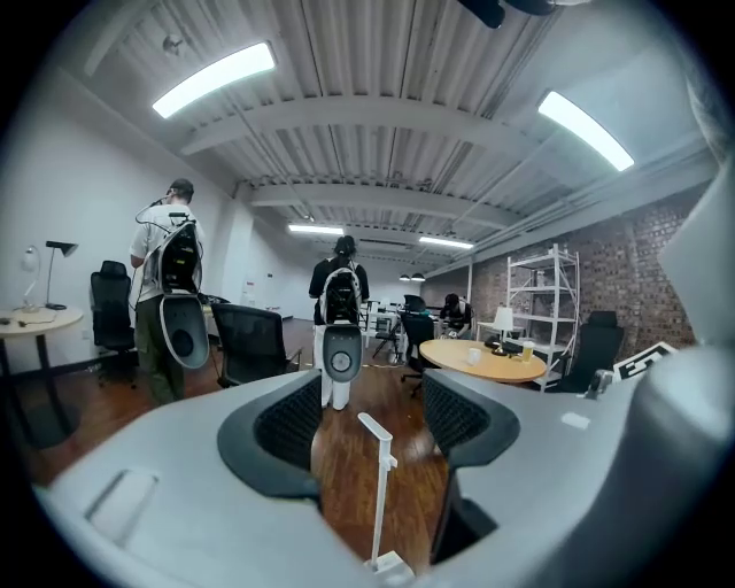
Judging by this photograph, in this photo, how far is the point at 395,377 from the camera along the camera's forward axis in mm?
2229

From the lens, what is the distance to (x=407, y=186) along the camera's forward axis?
2.56 meters

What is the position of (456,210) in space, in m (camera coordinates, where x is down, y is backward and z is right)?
(-1.321, -2.612, 1.453)

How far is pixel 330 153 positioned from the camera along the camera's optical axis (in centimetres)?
193.8

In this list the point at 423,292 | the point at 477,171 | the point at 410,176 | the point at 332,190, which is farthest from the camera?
the point at 423,292

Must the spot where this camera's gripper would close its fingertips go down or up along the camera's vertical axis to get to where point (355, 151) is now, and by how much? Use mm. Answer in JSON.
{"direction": "up", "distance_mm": 1830}

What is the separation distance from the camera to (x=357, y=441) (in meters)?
1.04

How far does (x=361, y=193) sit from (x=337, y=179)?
459 mm

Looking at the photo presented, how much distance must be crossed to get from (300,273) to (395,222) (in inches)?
126.87

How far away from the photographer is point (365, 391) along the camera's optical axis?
180.4 centimetres

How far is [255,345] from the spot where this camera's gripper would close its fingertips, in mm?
1122

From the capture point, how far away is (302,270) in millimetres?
5203

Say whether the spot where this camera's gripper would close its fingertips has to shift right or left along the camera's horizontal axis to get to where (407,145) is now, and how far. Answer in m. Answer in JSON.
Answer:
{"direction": "right", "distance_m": 0.434}

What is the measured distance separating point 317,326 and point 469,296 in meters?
4.54

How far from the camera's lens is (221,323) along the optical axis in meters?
0.86

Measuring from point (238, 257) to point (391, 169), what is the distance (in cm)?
294.9

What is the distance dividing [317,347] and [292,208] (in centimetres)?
345.3

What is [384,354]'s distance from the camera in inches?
124.60

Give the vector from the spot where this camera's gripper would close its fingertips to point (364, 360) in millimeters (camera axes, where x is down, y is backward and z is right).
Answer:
(1144, -2683, -102)

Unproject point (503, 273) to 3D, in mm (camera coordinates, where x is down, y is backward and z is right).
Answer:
(-338, -3338, 2990)

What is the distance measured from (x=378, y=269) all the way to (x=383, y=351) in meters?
2.67

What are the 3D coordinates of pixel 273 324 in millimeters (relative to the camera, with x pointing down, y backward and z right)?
(199, -888, -538)

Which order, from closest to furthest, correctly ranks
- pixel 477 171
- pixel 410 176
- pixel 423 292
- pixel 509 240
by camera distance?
pixel 477 171, pixel 410 176, pixel 509 240, pixel 423 292

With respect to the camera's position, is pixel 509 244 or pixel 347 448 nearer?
pixel 347 448

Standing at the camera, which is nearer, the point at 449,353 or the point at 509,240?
the point at 449,353

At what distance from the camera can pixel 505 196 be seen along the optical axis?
7.411 feet

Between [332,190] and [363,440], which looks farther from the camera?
[332,190]
